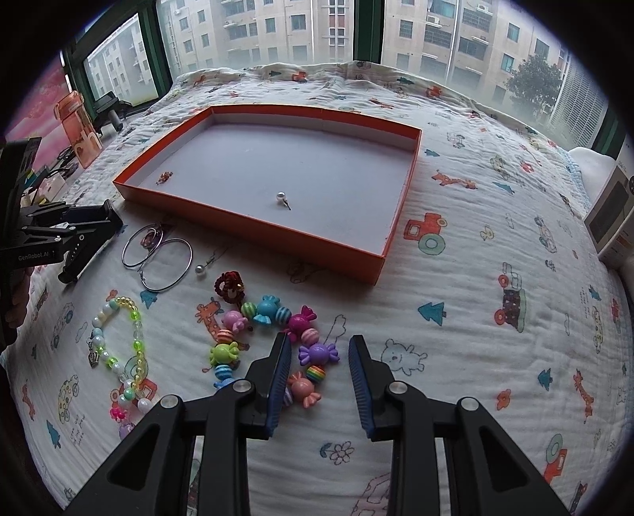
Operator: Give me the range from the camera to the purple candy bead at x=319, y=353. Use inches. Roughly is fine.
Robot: 5 inches
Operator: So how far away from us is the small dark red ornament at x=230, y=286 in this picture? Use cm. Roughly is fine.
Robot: 14 centimeters
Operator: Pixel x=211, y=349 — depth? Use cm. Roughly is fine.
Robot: 13 centimeters
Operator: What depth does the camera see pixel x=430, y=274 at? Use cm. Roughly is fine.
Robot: 15 centimeters
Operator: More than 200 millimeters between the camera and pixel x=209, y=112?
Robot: yes
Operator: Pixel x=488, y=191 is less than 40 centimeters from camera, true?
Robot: yes
